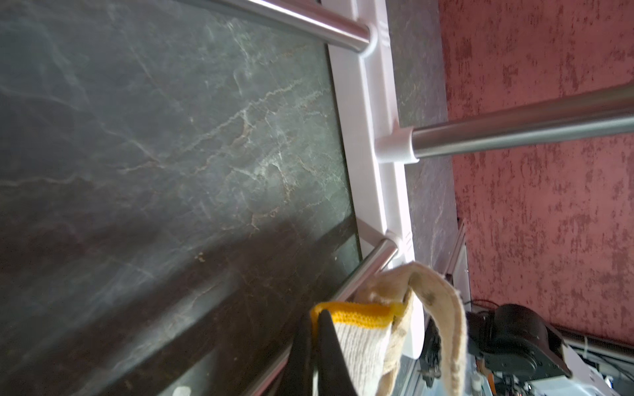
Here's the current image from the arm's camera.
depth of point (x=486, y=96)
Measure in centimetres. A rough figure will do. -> Close to 50 centimetres.
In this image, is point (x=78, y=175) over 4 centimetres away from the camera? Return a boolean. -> true
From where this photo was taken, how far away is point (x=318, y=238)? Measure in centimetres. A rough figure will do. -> Around 18 centimetres.
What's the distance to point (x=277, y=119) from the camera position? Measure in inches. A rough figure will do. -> 6 inches, roughly.
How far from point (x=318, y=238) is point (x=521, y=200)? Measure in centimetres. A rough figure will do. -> The distance is about 60 centimetres.
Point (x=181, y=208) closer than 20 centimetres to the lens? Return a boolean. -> true
